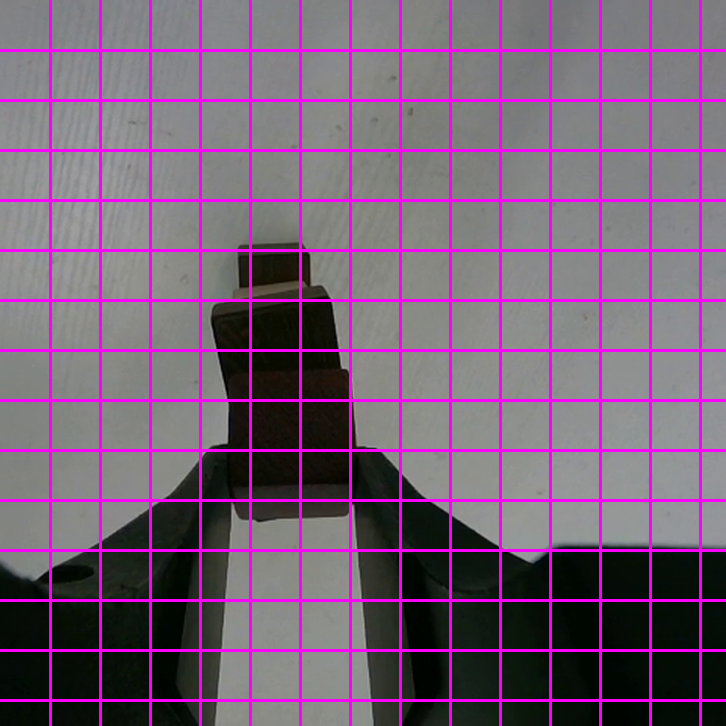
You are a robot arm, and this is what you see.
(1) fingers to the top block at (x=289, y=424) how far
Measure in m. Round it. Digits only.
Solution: 0.01
